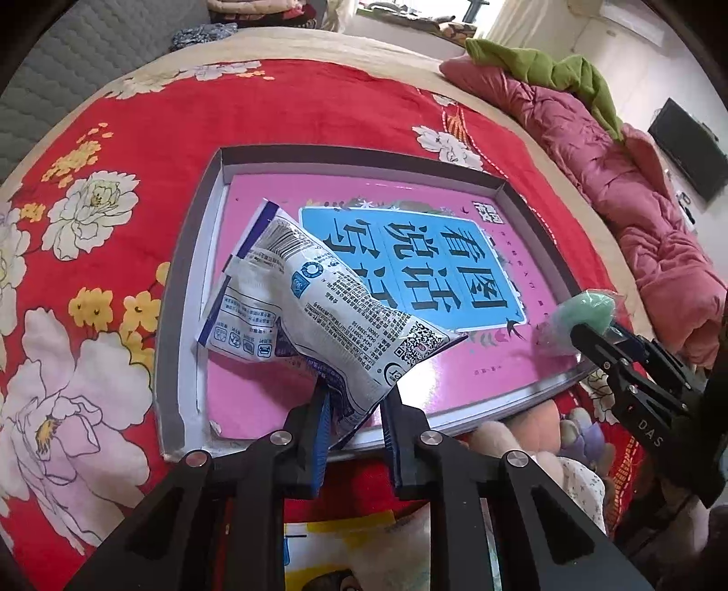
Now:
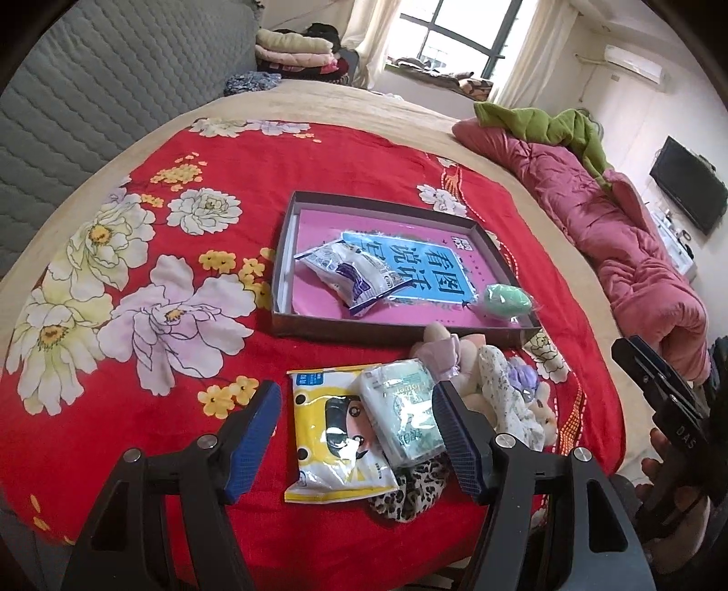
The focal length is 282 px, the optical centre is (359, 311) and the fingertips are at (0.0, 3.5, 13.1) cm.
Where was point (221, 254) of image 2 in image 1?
[93, 296]
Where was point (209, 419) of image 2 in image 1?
out of view
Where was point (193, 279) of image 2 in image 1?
[69, 344]
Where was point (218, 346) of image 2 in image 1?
[109, 497]
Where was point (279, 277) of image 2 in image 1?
[178, 337]
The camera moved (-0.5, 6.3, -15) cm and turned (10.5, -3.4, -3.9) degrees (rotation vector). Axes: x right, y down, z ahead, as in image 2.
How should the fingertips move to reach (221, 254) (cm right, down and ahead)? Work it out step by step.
Same point in image 1: (93, 296)
Lens distortion: too large to triangulate
Estimated depth ~ 27.2 cm
Right of the camera ~ -14.8 cm
Down from the camera ~ -6.1 cm
From the fingertips = (right, down, depth) - fingertips = (-14.8, -6.1, 27.2) - (0.0, 3.5, 13.1) = (-14.8, -9.6, 14.1) cm
Between the fingers? no
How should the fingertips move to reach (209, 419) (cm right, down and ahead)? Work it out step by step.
Same point in image 1: out of view, so can't triangulate
Estimated depth ~ 17.4 cm
Right of the camera ~ -10.9 cm
Down from the camera ~ 7.9 cm
From the fingertips = (right, down, depth) - fingertips = (-10.9, 7.9, 17.4) - (0.0, 3.5, 13.1) = (-10.9, 4.4, 4.3) cm
Between the fingers? no
